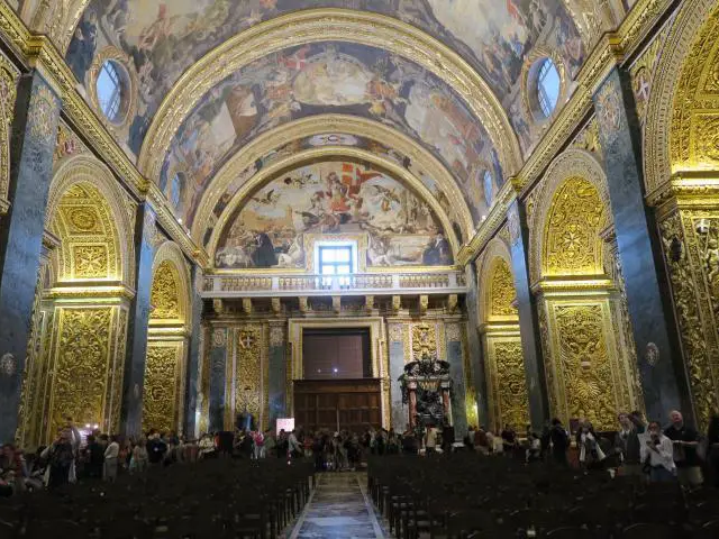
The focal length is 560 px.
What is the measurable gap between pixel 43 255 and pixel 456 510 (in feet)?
33.5

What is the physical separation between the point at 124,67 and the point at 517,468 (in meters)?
12.3

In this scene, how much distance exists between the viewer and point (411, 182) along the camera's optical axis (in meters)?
22.7

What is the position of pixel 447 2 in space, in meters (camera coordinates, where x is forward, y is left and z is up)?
(14.36, -2.25, 6.82)

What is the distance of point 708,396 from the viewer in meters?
8.00

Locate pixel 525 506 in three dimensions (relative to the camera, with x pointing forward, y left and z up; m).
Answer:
(5.31, -1.56, -2.24)

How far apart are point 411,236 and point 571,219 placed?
9.64 m

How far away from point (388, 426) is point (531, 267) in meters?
9.31

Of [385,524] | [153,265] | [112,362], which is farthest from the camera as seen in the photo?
[153,265]

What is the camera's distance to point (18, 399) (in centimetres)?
879

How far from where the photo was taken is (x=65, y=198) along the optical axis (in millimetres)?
13009

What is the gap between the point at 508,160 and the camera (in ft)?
51.1

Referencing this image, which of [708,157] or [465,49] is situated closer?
[708,157]

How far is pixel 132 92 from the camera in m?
13.9

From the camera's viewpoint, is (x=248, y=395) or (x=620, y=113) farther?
(x=248, y=395)

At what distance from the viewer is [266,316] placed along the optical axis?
21.8 metres

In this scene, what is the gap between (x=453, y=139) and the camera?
738 inches

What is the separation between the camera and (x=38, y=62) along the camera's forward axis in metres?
9.59

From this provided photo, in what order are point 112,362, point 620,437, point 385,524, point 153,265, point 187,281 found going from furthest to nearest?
point 187,281, point 153,265, point 112,362, point 620,437, point 385,524

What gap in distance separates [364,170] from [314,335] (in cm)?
712

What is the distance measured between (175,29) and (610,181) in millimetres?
11026

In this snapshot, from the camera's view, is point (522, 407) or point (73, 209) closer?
point (73, 209)

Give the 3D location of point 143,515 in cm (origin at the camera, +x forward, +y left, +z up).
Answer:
(506, 196, -224)
